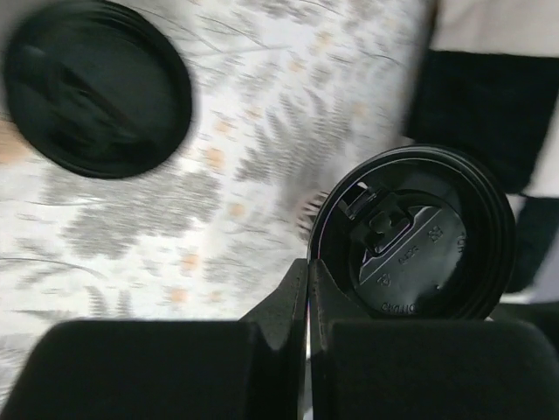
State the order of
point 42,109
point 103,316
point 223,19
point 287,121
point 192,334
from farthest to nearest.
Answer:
point 287,121 → point 103,316 → point 223,19 → point 42,109 → point 192,334

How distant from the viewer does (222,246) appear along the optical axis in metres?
0.364

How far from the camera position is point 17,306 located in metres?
0.269

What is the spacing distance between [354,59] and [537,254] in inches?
13.62

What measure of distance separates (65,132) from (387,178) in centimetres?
16.5

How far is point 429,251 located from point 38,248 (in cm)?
24.8

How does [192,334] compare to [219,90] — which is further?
[219,90]

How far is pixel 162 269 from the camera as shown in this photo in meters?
0.332

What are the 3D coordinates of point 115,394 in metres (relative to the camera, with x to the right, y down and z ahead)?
(-0.013, 0.015, 0.031)

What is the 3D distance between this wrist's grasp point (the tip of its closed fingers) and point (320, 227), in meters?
0.018

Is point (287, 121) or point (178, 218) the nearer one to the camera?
point (178, 218)

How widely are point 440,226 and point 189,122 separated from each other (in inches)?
6.40

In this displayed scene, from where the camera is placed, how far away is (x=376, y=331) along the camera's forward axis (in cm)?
3.3

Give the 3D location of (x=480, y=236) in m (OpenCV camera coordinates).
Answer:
(0.088, 0.012, 0.156)

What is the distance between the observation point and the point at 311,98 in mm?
365

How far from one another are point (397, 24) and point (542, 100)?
175mm

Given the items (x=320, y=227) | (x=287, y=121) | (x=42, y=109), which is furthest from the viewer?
(x=287, y=121)

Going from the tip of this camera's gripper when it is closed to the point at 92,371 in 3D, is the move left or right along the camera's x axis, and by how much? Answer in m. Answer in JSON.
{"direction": "left", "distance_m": 0.028}

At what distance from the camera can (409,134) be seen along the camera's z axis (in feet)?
1.560

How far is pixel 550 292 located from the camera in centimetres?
68.0

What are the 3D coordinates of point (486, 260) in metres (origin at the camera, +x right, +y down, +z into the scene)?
(0.091, 0.022, 0.157)

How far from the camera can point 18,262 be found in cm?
26.0

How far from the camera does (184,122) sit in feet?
0.787

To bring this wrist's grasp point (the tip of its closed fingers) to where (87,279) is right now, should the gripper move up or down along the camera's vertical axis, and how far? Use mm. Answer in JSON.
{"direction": "down", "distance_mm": 32}

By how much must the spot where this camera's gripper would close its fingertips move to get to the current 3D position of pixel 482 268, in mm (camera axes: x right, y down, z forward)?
(78, 5, 9)

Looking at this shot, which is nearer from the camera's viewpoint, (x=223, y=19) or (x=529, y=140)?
(x=223, y=19)

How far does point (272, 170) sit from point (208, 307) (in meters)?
0.152
